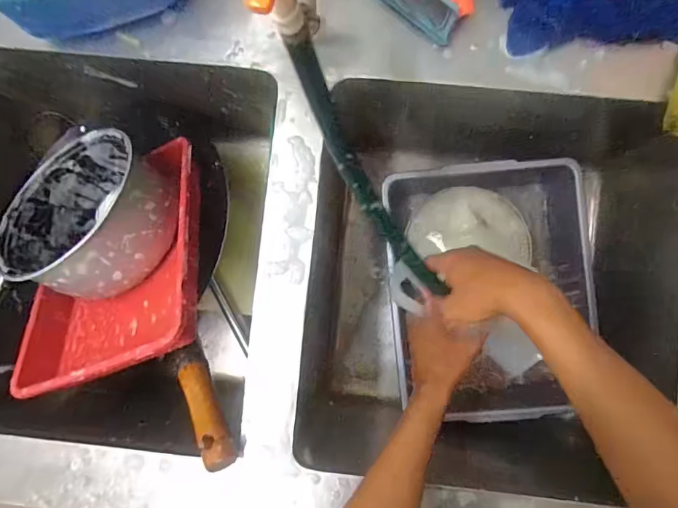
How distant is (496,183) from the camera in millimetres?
771

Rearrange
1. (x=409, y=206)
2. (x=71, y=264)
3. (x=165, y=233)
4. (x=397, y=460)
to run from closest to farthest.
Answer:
(x=397, y=460), (x=71, y=264), (x=165, y=233), (x=409, y=206)

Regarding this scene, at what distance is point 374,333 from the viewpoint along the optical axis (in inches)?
31.41

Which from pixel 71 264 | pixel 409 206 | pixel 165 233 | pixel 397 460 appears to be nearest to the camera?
pixel 397 460

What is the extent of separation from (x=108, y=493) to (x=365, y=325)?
0.441 m

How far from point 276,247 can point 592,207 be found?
1.878 ft

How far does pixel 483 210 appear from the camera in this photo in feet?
2.247

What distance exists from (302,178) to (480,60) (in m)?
0.247

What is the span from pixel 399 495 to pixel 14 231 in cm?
63.4

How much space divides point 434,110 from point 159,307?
1.797 ft

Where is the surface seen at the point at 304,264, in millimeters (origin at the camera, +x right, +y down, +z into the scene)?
(-39, 12, 517)

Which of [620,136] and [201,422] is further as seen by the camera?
[620,136]

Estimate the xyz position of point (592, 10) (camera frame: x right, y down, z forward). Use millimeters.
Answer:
(281, -270, 480)

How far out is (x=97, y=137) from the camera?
2.199 ft

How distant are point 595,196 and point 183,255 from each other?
2.204 ft

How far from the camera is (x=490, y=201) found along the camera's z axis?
68.8 cm

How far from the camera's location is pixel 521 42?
49.9 centimetres

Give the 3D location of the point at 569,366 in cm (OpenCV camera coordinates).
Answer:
(17.4, 8.5, 32.8)

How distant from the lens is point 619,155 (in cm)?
69.7

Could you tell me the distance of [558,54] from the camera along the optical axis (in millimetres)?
499

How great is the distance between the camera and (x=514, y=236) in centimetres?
67.6

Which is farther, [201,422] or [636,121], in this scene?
[636,121]

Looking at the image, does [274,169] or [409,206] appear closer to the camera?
[274,169]
